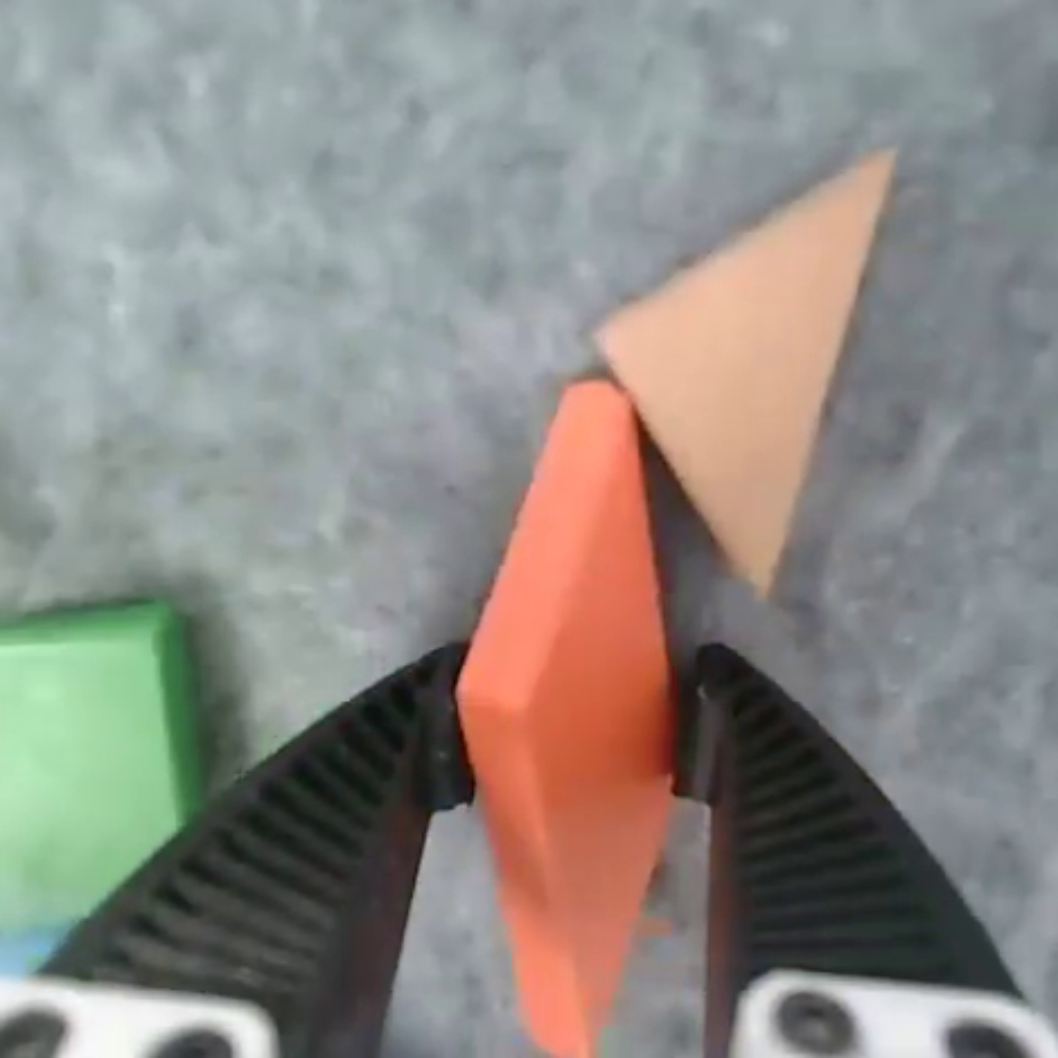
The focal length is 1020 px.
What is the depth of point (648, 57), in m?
0.103
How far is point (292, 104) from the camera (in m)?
0.103
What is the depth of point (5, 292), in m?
0.106
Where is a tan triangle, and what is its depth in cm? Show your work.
Position in the image: (745, 386)
Endpoints: (617, 312), (833, 375)
Size in the image = √((833 − 617)² + (375 − 312)²) = 225 px
Actual size ≈ 2.3 cm
Depth = focal length × actual size ÷ size in the image = 1020 × 2.3 ÷ 225 = 10.4 cm
